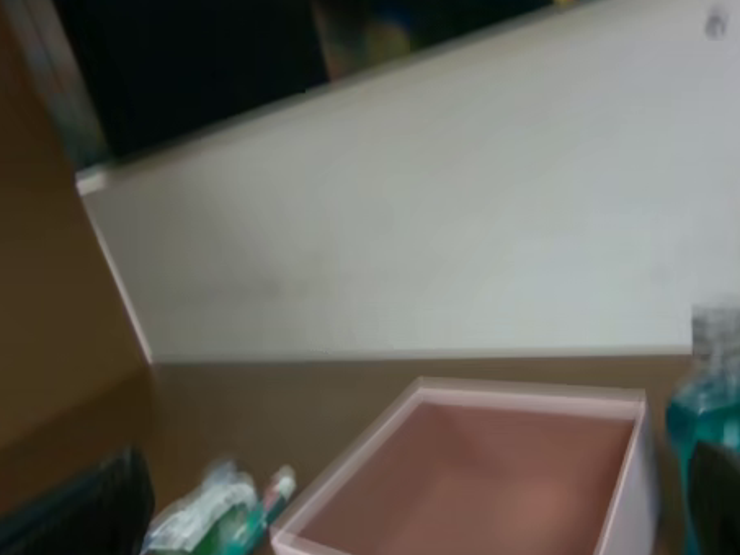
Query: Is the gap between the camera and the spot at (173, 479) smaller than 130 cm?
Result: Yep
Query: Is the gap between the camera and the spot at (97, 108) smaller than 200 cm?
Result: Yep
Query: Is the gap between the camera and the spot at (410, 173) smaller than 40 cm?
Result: Nope
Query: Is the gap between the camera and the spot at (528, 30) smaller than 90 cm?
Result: Yep
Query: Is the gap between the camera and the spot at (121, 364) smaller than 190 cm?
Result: Yep
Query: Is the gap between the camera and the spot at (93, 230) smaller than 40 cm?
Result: Nope
